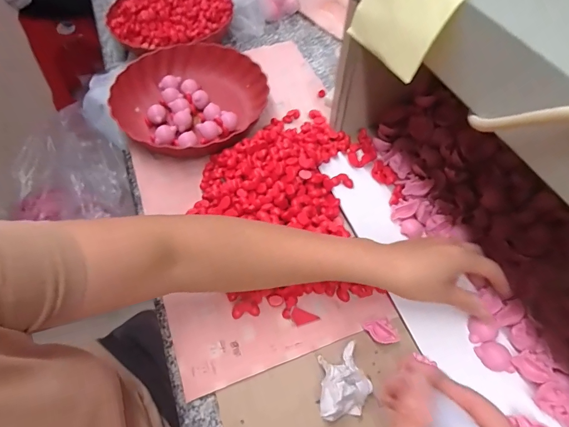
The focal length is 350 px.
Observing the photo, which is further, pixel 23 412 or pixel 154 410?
pixel 154 410

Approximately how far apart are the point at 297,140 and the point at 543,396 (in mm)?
392

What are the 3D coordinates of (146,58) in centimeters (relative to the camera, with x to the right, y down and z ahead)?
(-23.4, -26.1, 58.0)

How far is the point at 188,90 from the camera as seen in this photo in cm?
58.1

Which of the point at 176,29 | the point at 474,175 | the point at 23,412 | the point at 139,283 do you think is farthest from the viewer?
the point at 176,29

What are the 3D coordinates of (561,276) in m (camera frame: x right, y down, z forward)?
(0.313, 0.072, 0.406)

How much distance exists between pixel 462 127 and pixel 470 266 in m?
0.21

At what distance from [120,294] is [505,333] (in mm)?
385

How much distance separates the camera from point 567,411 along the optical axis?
0.33 meters

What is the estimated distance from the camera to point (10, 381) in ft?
0.66

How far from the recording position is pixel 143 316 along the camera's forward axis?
1.822 ft

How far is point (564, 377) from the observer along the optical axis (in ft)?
1.14

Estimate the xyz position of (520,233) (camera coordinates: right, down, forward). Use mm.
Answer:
(281, 24, 425)

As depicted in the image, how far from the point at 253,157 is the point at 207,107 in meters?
0.15

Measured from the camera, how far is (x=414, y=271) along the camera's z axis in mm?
332

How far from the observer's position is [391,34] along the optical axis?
0.30 m

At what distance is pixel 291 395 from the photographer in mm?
359

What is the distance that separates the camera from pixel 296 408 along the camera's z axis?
0.35 meters

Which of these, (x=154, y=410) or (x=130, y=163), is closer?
(x=154, y=410)

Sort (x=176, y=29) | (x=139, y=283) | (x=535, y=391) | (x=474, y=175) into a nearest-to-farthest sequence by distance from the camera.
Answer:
1. (x=139, y=283)
2. (x=535, y=391)
3. (x=474, y=175)
4. (x=176, y=29)

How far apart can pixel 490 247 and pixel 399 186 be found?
4.99 inches

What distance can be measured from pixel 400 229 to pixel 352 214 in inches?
2.42

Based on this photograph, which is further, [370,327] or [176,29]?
[176,29]
